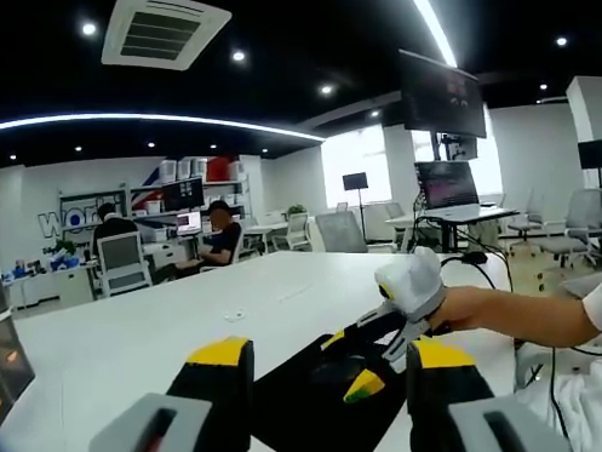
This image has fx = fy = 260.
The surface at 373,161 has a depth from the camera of 5215 millimeters.
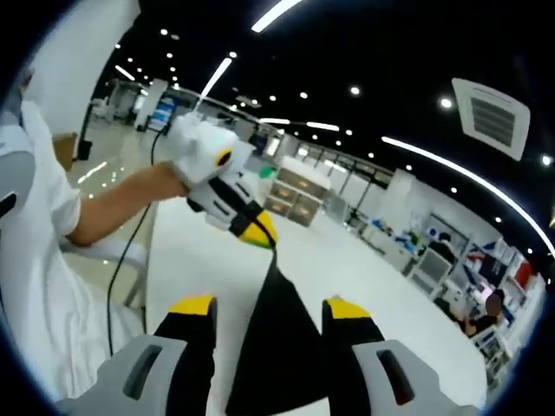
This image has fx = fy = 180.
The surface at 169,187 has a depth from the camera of 217 millimeters.
